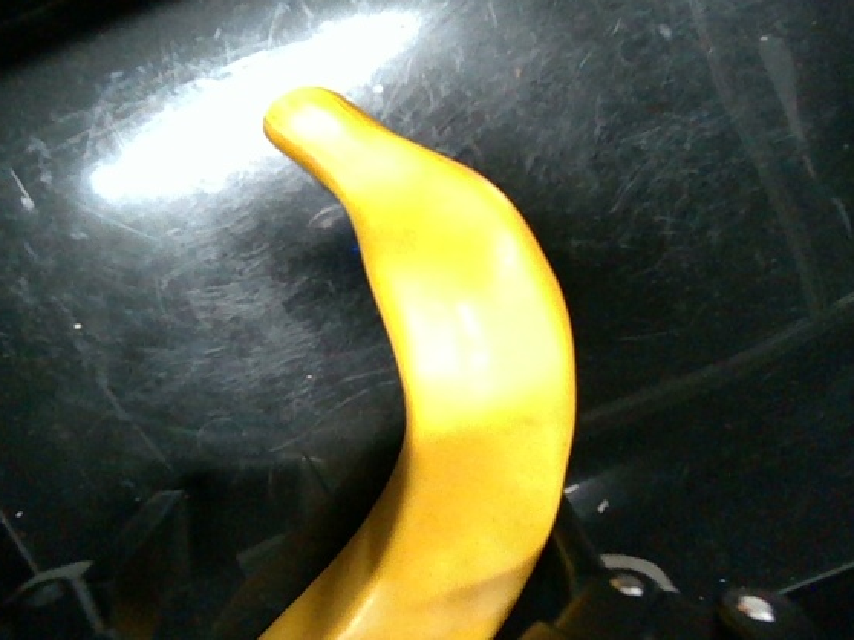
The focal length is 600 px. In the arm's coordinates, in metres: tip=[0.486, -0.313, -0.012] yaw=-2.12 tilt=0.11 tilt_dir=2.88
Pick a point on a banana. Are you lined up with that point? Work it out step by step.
Banana: pixel (436, 564)
Where the gripper would land: (362, 503)
Offset right in the image ≈ 0.017 m
Offset up in the image ≈ 0.010 m (measured in the arm's xy plane; from this camera angle, the point appears below the landing spot)
Image right, in the arm's axes = (cos(yaw), sin(yaw)) = (cos(-2.12), sin(-2.12)) = (-0.522, -0.853)
Image up, in the arm's axes = (-sin(yaw), cos(yaw)) = (0.853, -0.522)
Move = offset right × image right + offset up × image up = 0.017 × (-0.522, -0.853) + 0.010 × (0.853, -0.522) = (0.000, -0.020) m
New position = tip + move = (0.486, -0.313) + (0.000, -0.020) = (0.486, -0.333) m
Distance to move = √(0.000² + (-0.020)²) = 0.02000 m
Lined up (within 0.02 m)? 0.02000 ≥ 0.02, so no
